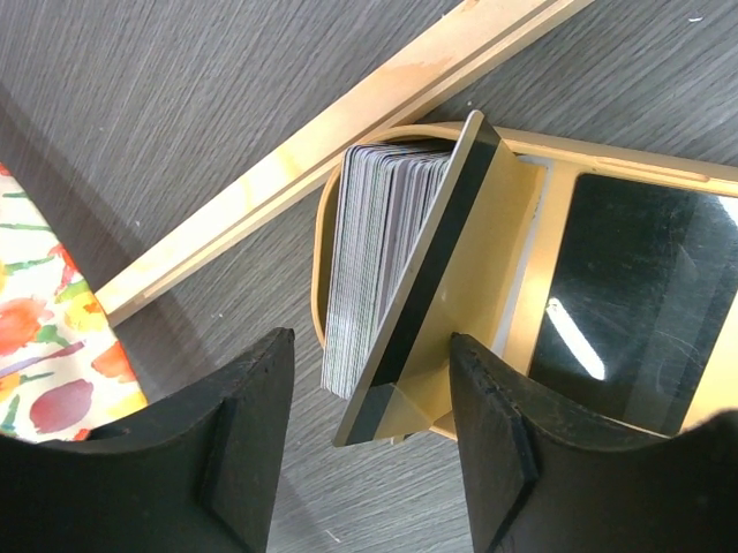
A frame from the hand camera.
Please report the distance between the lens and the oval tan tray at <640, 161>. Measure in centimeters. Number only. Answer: 13
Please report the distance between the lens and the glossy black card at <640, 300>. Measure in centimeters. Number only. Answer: 16
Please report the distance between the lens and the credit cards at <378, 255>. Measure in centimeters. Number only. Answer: 15
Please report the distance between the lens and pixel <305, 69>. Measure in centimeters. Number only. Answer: 20
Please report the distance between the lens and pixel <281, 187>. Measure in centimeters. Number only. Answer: 17
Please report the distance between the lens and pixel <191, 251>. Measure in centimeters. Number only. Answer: 21
